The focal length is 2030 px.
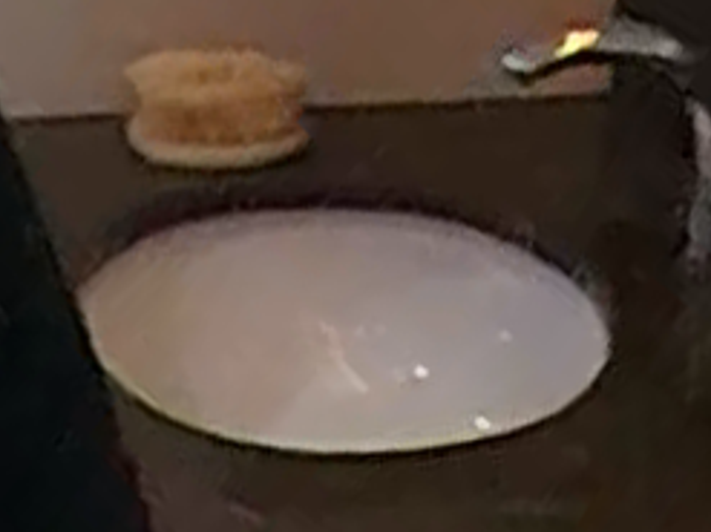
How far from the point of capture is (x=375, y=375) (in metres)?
1.476

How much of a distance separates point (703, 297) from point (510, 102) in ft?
0.690

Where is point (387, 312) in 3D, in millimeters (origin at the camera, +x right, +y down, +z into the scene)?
(23, 34, 1484)

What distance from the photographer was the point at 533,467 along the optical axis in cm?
111.9

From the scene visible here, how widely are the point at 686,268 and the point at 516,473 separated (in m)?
0.261

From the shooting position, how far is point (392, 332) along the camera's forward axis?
147.5cm

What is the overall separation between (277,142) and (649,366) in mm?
394

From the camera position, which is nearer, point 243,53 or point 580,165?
point 580,165

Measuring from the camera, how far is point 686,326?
1.320 metres

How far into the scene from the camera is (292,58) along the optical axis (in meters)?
1.590

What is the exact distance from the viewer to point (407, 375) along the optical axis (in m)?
1.460

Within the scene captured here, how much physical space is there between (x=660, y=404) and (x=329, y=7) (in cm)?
40.9

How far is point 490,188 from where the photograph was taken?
57.65 inches

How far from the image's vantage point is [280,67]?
62.60 inches

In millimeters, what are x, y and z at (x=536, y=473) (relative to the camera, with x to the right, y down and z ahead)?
(100, 114, 1114)

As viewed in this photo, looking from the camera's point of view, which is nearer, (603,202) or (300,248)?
(603,202)

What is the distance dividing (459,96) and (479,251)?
112 mm

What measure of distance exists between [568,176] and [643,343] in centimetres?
12.6

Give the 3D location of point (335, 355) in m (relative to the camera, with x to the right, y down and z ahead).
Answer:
(-0.015, 0.066, 1.494)

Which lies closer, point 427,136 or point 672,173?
point 672,173

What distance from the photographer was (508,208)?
1449 millimetres
